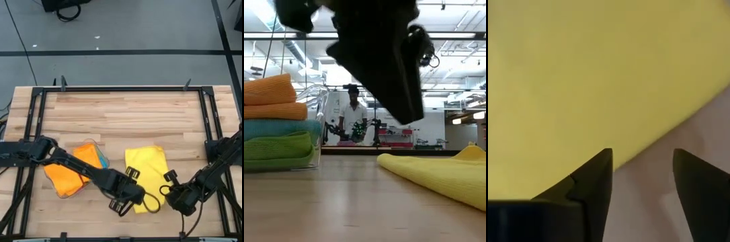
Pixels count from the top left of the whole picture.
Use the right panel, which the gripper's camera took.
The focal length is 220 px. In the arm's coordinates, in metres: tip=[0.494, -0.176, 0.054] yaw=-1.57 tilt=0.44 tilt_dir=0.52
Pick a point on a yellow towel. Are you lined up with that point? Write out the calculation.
Yellow towel: pixel (565, 87)
Spot straight below the gripper: (657, 150)
Offset right in the image ~ -0.071 m
Offset up in the image ~ 0.049 m
Image right, in the arm's axes = (cos(yaw), sin(yaw)) = (cos(-1.57), sin(-1.57)) = (0.001, -1.000)
Image up, in the arm's axes = (-sin(yaw), cos(yaw)) = (1.000, 0.001)
Move = offset right * image right + offset up * image up = -0.071 * (0.001, -1.000) + 0.049 * (1.000, 0.001) = (0.049, 0.071) m
Goal = tip + move = (0.494, -0.176) + (0.049, 0.071) = (0.543, -0.105) m
Length of the move = sqrt(0.049**2 + 0.071**2) = 0.086 m
Lined up (within 0.02 m)? 0.086 >= 0.02, so no
